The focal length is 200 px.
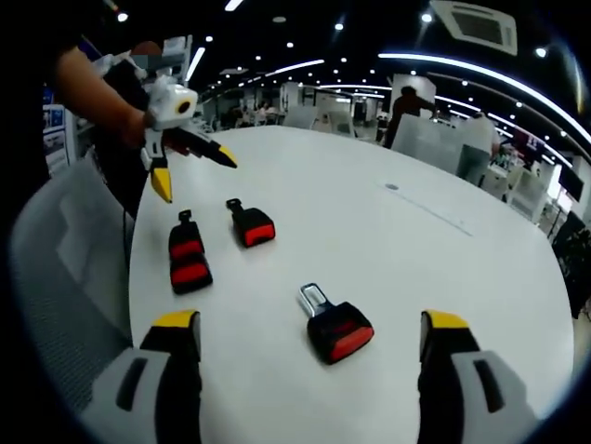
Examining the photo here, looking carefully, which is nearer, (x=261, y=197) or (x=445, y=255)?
(x=445, y=255)

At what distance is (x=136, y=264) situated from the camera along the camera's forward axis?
22.4 centimetres

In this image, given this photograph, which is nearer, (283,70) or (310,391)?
(310,391)

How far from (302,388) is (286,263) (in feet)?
0.511

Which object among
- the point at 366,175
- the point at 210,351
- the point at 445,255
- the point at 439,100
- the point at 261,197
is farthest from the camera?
the point at 439,100

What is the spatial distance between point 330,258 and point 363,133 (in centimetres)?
582.4

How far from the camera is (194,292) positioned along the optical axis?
20.0cm

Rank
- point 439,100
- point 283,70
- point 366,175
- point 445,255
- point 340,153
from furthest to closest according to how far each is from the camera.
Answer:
point 283,70
point 439,100
point 340,153
point 366,175
point 445,255

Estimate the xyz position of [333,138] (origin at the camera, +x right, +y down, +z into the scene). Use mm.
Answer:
(237, -536, 1159)

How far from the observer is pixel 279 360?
5.64 inches

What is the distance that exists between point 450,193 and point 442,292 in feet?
1.611

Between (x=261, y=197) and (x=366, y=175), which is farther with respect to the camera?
(x=366, y=175)

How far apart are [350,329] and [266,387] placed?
0.090 meters

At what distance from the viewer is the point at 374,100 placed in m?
4.875

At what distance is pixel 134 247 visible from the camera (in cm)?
25.6

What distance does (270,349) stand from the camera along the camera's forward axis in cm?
15.3

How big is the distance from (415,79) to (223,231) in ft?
18.755

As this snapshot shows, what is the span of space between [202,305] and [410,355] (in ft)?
0.748

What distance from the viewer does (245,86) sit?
209.13 inches

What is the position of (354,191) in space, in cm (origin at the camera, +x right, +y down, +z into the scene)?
(14.2, -7.5, 45.6)

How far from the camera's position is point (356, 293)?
210mm

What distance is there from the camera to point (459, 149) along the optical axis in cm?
77.9

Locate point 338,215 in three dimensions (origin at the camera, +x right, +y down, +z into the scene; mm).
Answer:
(79, -12, 355)
